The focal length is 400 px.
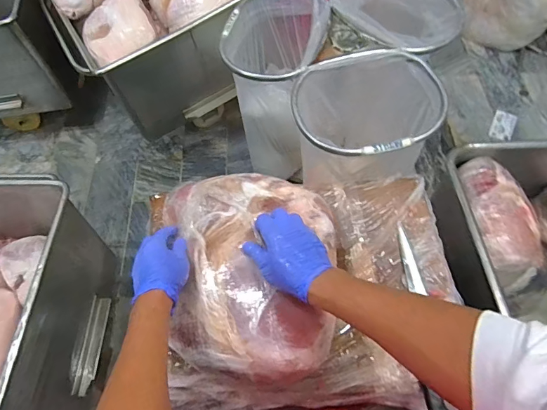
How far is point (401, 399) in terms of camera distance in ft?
2.375

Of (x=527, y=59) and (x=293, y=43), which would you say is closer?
(x=293, y=43)

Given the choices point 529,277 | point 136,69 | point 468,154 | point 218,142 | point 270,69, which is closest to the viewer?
point 468,154

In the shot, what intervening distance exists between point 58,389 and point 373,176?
962mm

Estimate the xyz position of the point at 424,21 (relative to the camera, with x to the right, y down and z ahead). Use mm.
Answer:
(437, -539, 1156)

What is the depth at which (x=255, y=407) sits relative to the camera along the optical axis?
2.394 feet

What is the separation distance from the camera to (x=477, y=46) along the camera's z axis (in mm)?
1932

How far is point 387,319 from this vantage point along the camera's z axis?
1.506ft

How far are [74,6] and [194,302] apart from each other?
113.4 centimetres

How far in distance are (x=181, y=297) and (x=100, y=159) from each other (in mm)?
1341

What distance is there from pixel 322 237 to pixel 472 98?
1.503 m

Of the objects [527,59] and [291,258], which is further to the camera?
[527,59]

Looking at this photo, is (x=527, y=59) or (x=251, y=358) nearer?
(x=251, y=358)

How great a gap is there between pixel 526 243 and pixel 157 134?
1.395m

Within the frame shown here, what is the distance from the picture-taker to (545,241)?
3.822 feet

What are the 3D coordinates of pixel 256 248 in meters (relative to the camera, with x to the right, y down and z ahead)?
(-0.027, 0.063, 0.609)

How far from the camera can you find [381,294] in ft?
1.571

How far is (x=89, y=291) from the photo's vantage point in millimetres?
1160

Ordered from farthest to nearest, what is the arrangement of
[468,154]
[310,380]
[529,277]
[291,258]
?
[529,277] → [468,154] → [310,380] → [291,258]

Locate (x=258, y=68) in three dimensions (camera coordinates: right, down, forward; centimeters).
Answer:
(-5.2, -47.0, 132.7)

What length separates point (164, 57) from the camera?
161.8 cm

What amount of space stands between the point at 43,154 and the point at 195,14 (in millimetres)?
1004

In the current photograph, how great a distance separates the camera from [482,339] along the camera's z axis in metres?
0.388
